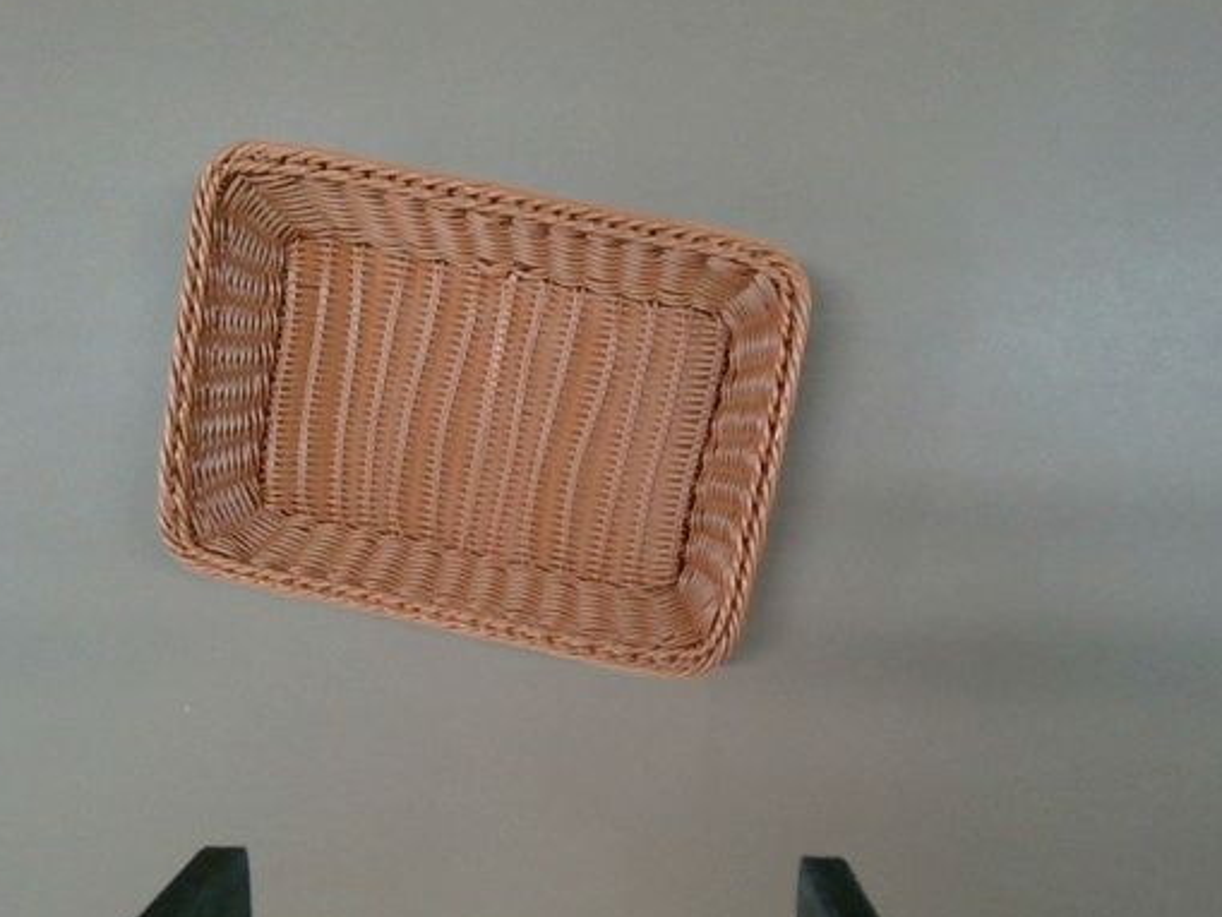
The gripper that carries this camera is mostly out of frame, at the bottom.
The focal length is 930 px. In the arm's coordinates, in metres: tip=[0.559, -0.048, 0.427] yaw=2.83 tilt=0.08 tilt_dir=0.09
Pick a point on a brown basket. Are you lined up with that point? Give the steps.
Brown basket: pixel (471, 406)
Where the gripper would land: (614, 575)
Offset right in the picture ≈ -0.087 m
Offset up in the picture ≈ 0.106 m
Picture right, in the arm's axes = (cos(yaw), sin(yaw)) = (cos(2.83), sin(2.83)) = (-0.952, 0.307)
Picture up, in the arm's axes = (-sin(yaw), cos(yaw)) = (-0.307, -0.952)
Move = offset right × picture right + offset up × picture up = -0.087 × (-0.952, 0.307) + 0.106 × (-0.307, -0.952) = (0.050, -0.128) m
Goal = tip + move = (0.559, -0.048) + (0.050, -0.128) = (0.609, -0.176) m
Distance to move = √(0.050² + (-0.128)²) = 0.137 m
Lined up (within 0.02 m)? 0.137 ≥ 0.02, so no
